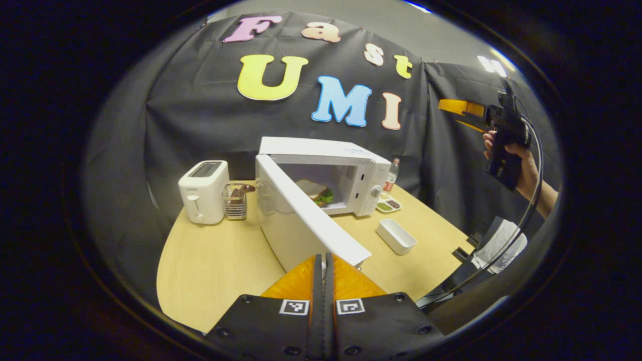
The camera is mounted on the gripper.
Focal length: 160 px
camera to point [346, 295] distance pls
I need it in centimeters. Answer: about 7.4 cm
How much distance separates the camera from point [402, 83]? I need it in centimeters. Answer: about 90.4 cm
Which is nearer to the camera, would you say: point [192, 152] or point [369, 143]? Answer: point [192, 152]
